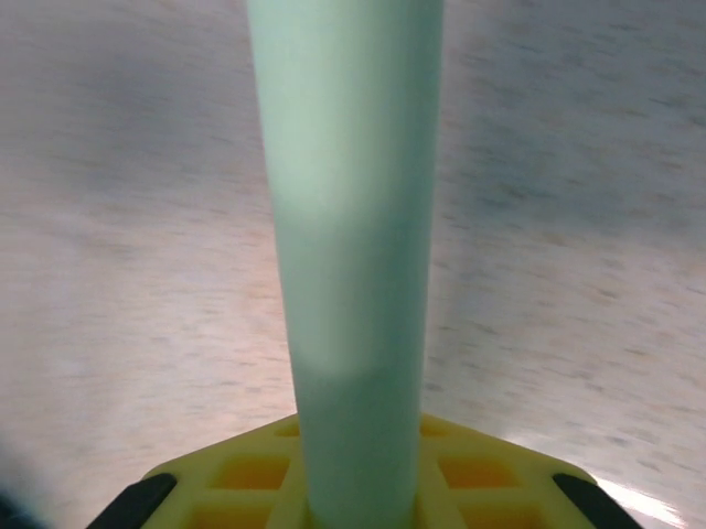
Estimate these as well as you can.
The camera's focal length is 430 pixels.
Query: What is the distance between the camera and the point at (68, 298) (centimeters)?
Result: It's about 30.0 cm away.
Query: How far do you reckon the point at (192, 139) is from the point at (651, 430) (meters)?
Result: About 0.247 m.
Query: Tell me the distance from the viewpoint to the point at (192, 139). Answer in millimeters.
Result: About 234 mm from the camera.
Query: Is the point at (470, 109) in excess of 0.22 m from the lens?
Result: Nope
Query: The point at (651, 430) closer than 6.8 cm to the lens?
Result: Nope
